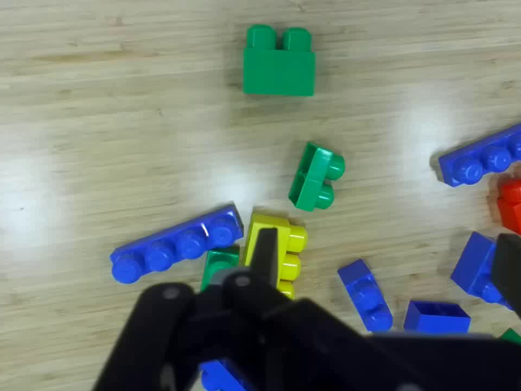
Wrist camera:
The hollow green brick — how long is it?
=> 6.4 centimeters
